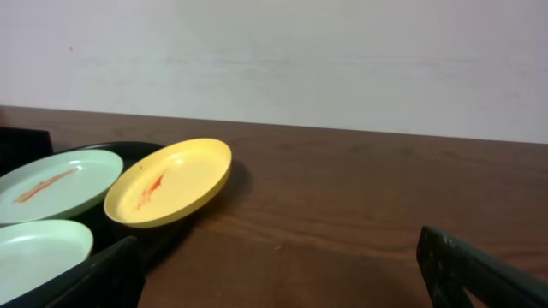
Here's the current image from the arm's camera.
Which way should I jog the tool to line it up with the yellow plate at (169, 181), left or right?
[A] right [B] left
[B]
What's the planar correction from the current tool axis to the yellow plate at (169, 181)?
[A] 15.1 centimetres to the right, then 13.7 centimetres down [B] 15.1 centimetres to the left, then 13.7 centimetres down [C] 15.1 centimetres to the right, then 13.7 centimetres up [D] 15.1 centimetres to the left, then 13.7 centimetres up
[B]
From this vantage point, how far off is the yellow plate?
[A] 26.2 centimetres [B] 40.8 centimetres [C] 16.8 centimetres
[B]
